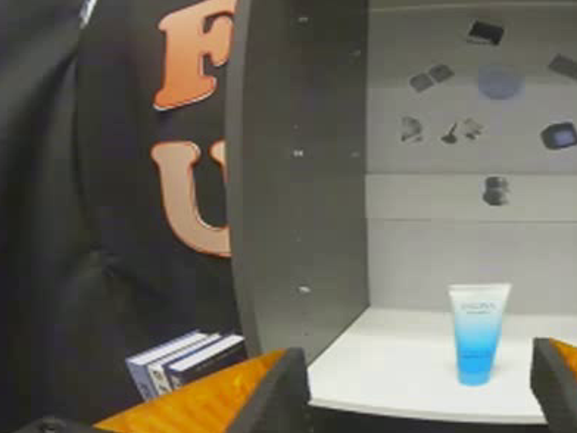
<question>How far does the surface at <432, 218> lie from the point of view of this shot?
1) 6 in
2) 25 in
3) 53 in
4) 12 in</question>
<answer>2)</answer>
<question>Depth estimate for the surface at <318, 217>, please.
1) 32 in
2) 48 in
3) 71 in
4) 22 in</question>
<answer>4)</answer>
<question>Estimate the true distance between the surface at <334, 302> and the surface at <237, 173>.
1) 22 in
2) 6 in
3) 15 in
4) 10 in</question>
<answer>4)</answer>
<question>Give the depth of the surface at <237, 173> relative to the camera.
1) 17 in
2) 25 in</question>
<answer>1)</answer>
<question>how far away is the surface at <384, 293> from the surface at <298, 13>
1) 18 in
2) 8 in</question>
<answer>1)</answer>
